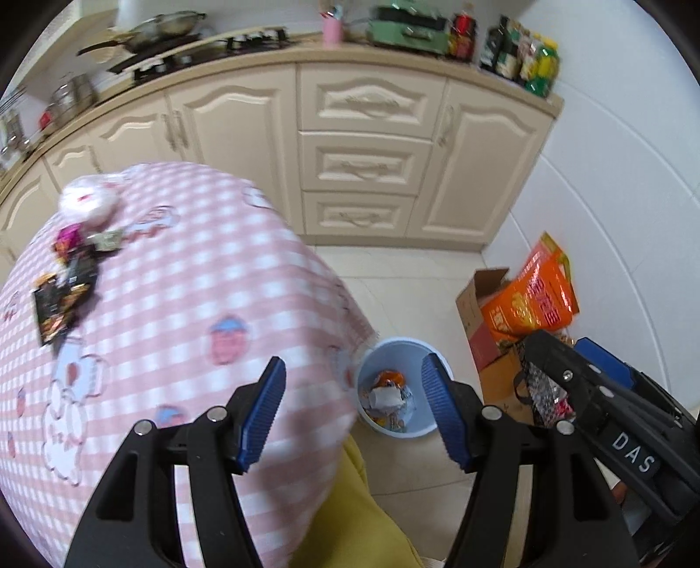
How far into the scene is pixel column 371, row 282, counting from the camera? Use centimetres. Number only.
105.6
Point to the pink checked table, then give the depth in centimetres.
column 197, row 271, 17.5 centimetres
